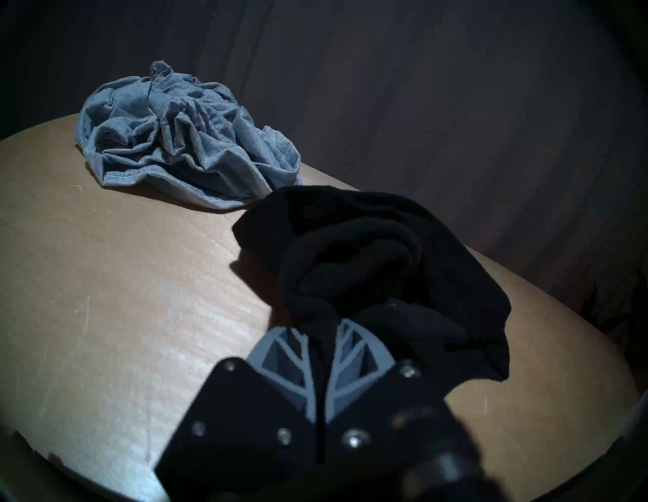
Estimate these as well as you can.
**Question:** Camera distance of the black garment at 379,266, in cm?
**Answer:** About 11.2 cm.

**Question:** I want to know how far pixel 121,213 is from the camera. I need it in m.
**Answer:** About 0.129 m.

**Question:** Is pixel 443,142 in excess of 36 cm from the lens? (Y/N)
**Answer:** Y.

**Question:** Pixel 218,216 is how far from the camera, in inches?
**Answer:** About 6.5 in.

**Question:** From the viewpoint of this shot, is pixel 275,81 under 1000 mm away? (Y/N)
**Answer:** Y.

